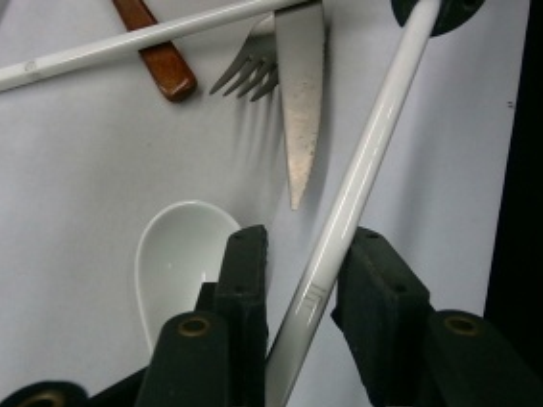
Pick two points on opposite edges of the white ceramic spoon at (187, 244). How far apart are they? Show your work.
Real size: about 4.5 cm
Opposite edges: (138, 306), (218, 207)
Apparent size = sqrt((218 - 138)^2 + (306 - 207)^2) = 127 px
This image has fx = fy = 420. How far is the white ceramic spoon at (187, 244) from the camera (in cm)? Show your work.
Depth = focal length * real size / apparent size = 420 * 4.5 / 127 = 14.9 cm
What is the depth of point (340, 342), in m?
0.15
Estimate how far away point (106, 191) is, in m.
0.17
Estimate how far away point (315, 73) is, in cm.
16.4
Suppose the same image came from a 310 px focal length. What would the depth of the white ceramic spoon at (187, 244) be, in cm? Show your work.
Depth = focal length * real size / apparent size = 310 * 4.5 / 127 = 11.0 cm
